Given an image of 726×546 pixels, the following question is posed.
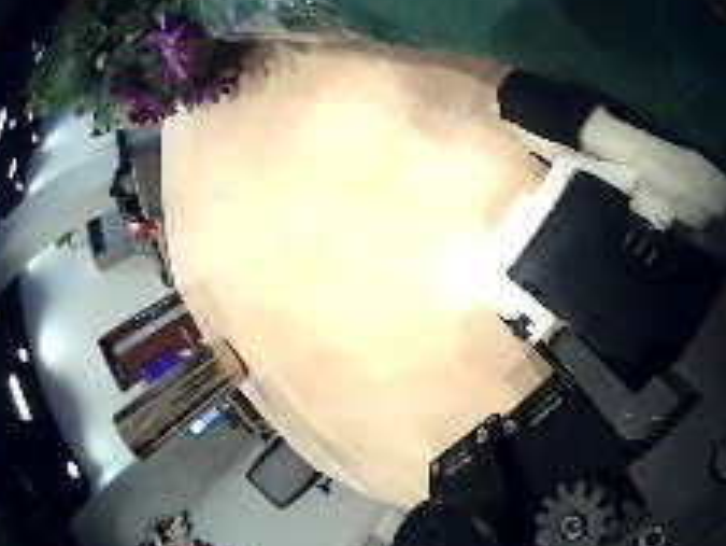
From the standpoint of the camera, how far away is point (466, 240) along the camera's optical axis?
83 mm

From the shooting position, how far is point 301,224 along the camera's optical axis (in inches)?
5.55

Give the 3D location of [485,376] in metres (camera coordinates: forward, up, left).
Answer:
(0.100, -0.050, -0.057)

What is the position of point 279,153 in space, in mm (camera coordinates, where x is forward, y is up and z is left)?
(130, 67, 49)

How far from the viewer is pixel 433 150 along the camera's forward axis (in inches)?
3.04

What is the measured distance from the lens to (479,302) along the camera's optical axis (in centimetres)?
8.8

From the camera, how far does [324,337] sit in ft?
0.59

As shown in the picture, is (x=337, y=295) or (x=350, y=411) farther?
(x=350, y=411)

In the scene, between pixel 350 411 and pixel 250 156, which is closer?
pixel 250 156

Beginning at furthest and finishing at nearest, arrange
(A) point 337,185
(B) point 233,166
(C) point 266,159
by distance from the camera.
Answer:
(B) point 233,166, (C) point 266,159, (A) point 337,185

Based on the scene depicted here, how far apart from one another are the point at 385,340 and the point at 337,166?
94 millimetres

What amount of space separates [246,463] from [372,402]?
8.767 ft

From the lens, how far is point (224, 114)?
0.515 feet

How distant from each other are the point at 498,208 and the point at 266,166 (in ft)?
0.44

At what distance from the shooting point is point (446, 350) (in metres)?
0.11

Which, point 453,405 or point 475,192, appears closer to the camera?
point 475,192

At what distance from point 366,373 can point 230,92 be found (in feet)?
0.73

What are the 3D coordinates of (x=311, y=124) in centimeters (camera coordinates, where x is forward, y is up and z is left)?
(10.7, 7.0, 2.7)

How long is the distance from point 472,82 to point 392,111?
0.03m

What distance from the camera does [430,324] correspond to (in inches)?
4.30

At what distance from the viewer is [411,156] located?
0.274ft

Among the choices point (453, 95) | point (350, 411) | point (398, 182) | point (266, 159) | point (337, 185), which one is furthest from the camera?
point (350, 411)

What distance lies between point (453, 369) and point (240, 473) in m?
2.77
